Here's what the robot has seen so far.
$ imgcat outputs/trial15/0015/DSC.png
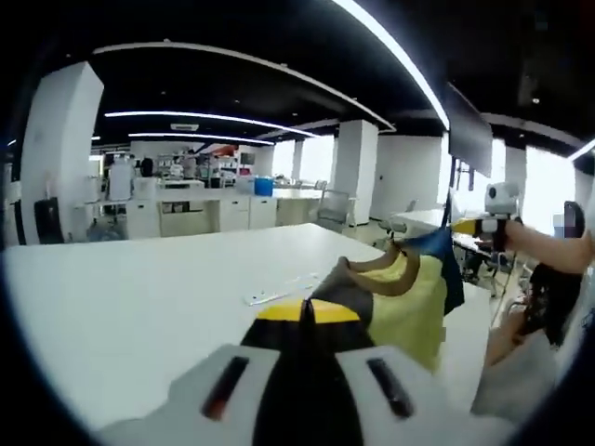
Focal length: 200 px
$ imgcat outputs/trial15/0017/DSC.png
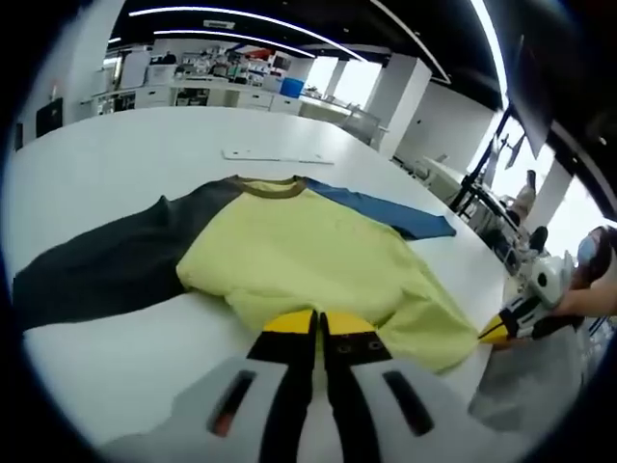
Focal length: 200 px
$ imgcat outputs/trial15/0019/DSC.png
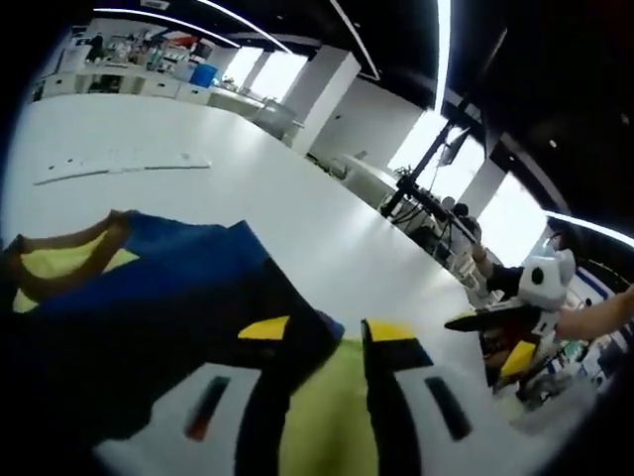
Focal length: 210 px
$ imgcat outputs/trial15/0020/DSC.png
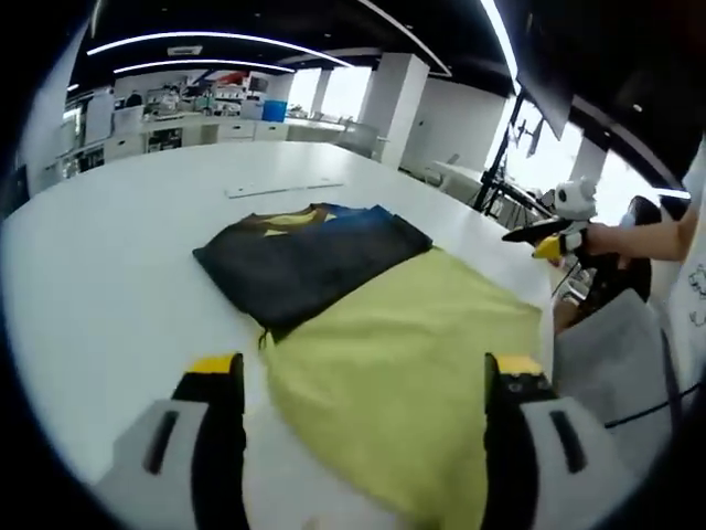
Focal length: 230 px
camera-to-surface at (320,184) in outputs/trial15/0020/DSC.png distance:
0.53 meters
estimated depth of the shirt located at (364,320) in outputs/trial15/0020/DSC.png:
0.22 meters
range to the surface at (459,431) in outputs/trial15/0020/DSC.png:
0.14 meters
